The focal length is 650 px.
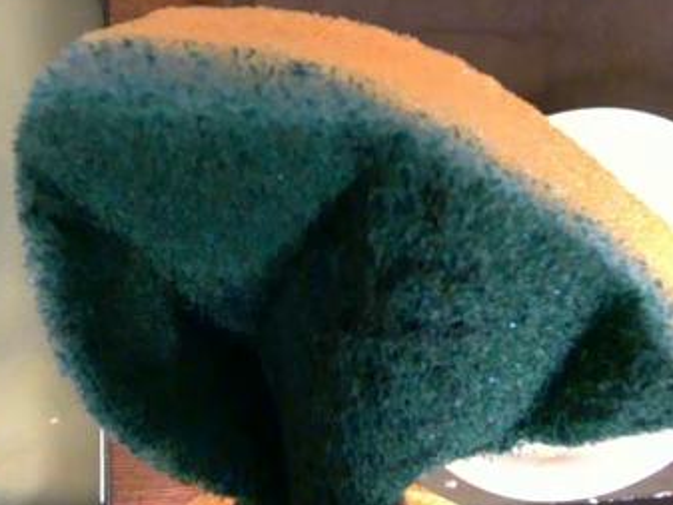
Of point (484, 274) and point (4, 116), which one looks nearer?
point (484, 274)

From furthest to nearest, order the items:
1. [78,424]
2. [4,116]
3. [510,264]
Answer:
[78,424] > [4,116] > [510,264]

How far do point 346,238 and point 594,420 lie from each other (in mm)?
34

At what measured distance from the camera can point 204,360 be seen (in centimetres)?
7.6

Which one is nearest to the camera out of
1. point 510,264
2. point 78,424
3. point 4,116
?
point 510,264

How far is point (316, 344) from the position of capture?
0.069 meters

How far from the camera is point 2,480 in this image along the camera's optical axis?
0.296 m

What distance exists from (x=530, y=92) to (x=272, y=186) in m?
0.255

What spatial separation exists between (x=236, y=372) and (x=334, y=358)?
16 millimetres

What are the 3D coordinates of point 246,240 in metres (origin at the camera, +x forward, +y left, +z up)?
(0.067, 0.009, 0.001)

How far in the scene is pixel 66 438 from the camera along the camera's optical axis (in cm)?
29.5

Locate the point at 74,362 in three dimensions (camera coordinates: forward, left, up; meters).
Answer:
(0.071, 0.029, -0.012)

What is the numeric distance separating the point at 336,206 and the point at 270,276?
0.039 feet

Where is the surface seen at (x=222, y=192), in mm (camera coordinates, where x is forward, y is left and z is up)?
(64, 11, 6)

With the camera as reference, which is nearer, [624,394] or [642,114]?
[624,394]

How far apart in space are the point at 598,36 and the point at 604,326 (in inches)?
10.34

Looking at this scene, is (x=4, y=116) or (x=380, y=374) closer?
(x=380, y=374)

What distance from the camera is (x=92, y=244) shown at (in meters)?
0.068

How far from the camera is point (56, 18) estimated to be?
0.835ft

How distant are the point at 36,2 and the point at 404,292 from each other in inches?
9.78

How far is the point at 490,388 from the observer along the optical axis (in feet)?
0.228

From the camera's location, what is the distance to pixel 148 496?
1.011ft

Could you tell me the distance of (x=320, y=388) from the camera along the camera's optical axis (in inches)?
2.73
